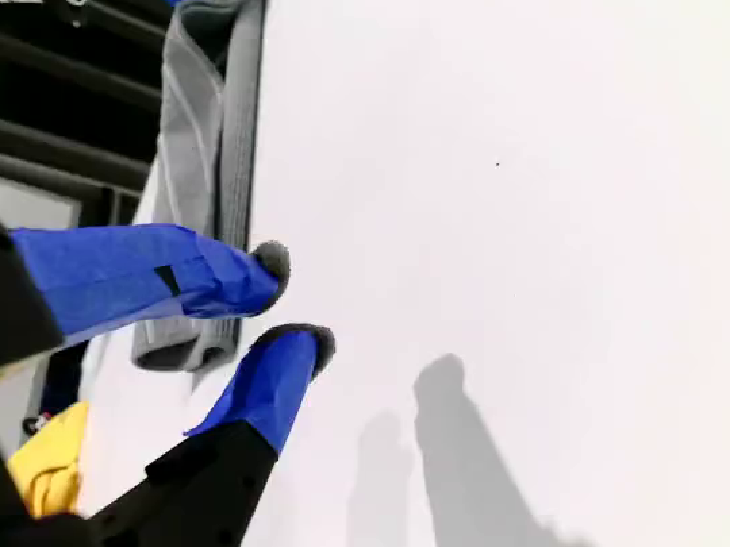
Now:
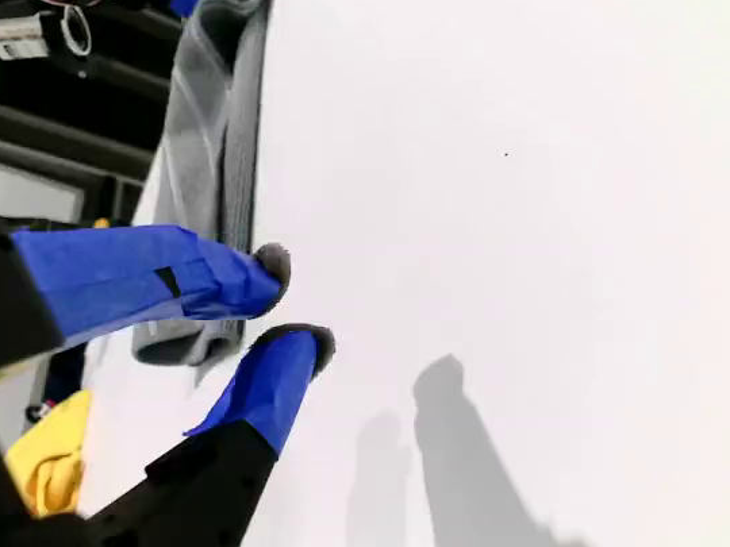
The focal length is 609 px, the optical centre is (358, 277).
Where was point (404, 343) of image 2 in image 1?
[404, 344]
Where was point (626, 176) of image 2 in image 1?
[624, 171]
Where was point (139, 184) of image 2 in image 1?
[137, 194]
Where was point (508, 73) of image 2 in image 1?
[505, 73]
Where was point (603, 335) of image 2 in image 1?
[603, 330]
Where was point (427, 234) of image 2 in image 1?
[426, 234]
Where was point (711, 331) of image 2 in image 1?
[712, 322]
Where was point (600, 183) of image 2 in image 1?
[598, 178]
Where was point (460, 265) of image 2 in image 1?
[459, 264]
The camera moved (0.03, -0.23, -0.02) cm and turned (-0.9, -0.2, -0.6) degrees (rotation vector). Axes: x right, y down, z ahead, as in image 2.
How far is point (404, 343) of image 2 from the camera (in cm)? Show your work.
Same point in image 1: (404, 344)
Lens distortion: small
Corrected for the turn = (404, 344) rotated by (0.9, 0.2, 0.6) degrees = (405, 335)
Disparity in y = 335 − 343 = -8 px, too small to triangulate
Depth by eye ≈ 16.4 cm
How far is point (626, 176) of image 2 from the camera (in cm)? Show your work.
Same point in image 1: (624, 171)
Lens distortion: small
Corrected for the turn = (624, 171) rotated by (0.9, 0.2, 0.6) degrees = (628, 164)
Disparity in y = 164 − 176 = -12 px
Pixels from centre = 164 − 277 = -113 px
Depth = (focal length × move down − pixels from centre × move ahead) / disparity = (609 × (-0.23) − (-113) × (-0.02)) / (-12) = (-140.07 − 2.26) / (-12) = -142.33 / (-12) = 11.9 cm
